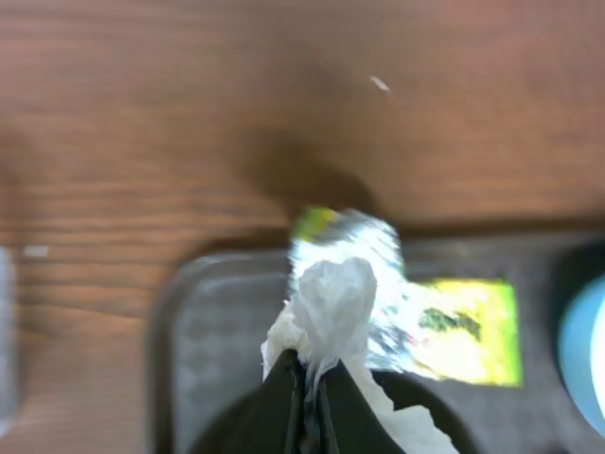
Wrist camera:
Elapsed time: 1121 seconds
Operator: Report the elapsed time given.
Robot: 1121 seconds
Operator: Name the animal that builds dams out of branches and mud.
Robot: The beaver
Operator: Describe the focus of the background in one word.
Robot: Blurry
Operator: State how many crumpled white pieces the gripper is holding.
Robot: The gripper is holding one crumpled white piece.
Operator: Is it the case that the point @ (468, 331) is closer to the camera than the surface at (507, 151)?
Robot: Yes.
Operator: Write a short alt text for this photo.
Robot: A dark gripper holds a crumpled white piece of material above a dark tray with a shiny silver and yellow wrapper on a wooden surface.
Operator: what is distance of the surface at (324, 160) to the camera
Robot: Around 26.0cm.
